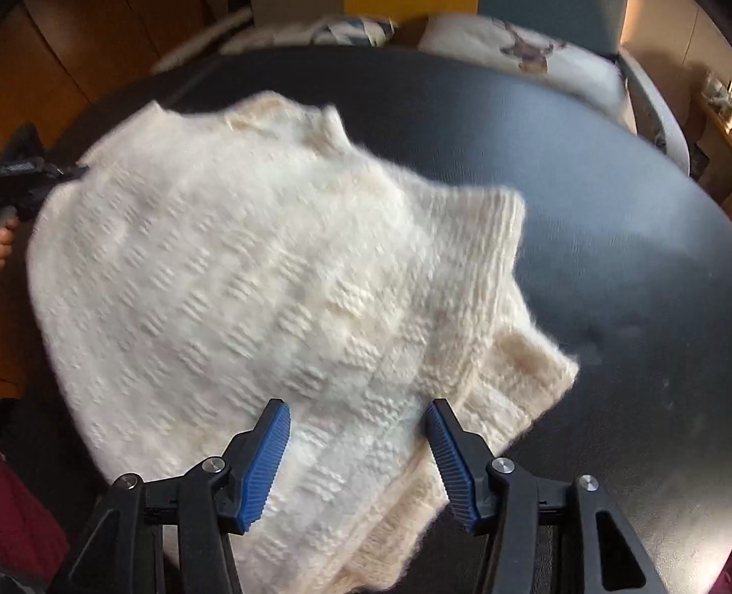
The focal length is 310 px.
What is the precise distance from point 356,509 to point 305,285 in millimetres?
101

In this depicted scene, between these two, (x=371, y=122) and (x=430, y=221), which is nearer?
(x=430, y=221)

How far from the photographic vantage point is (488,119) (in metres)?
0.238

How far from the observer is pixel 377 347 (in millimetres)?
131

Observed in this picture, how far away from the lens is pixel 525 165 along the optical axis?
21.1 centimetres

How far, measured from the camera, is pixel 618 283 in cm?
16.6

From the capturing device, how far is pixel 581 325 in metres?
0.158

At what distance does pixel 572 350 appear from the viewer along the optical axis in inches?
6.02

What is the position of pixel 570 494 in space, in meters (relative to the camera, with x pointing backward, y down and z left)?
(-0.058, 0.052, -0.057)

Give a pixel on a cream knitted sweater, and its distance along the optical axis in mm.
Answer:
(263, 283), 146 mm

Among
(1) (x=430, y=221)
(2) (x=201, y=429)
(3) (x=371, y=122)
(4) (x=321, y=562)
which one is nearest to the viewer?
(4) (x=321, y=562)

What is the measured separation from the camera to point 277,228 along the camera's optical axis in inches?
6.32

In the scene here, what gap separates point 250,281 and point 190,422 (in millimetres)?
76

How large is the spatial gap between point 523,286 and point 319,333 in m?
0.124

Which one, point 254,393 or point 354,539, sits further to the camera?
point 254,393

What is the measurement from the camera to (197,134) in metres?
0.204

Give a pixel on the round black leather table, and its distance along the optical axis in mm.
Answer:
[615,233], 181 mm

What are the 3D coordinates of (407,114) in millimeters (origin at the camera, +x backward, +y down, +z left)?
(-246, -167, -38)

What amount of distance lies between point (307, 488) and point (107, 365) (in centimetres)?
13.8
